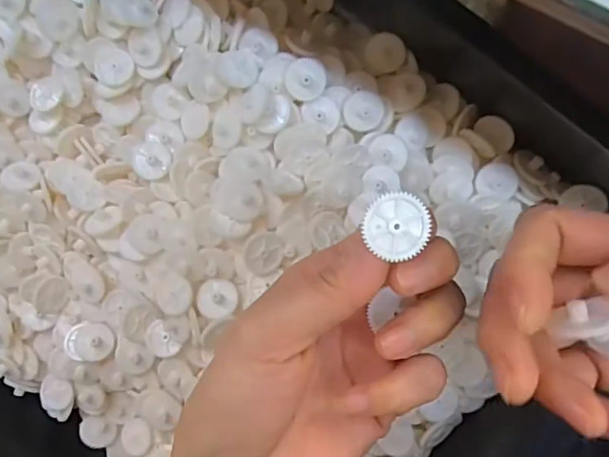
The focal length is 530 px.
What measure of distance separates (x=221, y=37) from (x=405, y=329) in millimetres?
193

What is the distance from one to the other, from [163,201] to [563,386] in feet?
0.69

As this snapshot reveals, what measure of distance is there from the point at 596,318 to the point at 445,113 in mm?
148

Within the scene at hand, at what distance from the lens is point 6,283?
1.011ft

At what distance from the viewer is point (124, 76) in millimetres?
293

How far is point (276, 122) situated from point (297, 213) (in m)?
0.05

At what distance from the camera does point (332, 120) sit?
0.28m

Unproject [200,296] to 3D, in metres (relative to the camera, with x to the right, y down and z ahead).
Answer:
(-0.054, 0.036, 0.274)

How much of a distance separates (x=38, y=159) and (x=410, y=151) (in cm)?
21.9

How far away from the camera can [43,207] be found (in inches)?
11.71

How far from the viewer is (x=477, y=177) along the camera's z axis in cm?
28.4

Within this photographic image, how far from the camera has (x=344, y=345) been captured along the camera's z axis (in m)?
0.21

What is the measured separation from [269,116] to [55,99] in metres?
0.13

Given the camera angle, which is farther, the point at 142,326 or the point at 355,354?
the point at 142,326

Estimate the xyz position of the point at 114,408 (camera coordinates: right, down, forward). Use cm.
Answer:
(-12.1, 11.5, 33.1)

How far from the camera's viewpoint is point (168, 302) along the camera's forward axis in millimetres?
276

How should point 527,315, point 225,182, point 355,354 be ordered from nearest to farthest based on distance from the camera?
point 527,315, point 355,354, point 225,182

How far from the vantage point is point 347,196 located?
0.905ft

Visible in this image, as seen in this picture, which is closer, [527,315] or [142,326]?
[527,315]

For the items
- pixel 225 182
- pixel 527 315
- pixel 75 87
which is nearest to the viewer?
pixel 527 315

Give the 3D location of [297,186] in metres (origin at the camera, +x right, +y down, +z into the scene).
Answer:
(-0.004, -0.022, 0.278)

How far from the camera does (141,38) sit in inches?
11.54

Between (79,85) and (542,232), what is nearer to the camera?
(542,232)
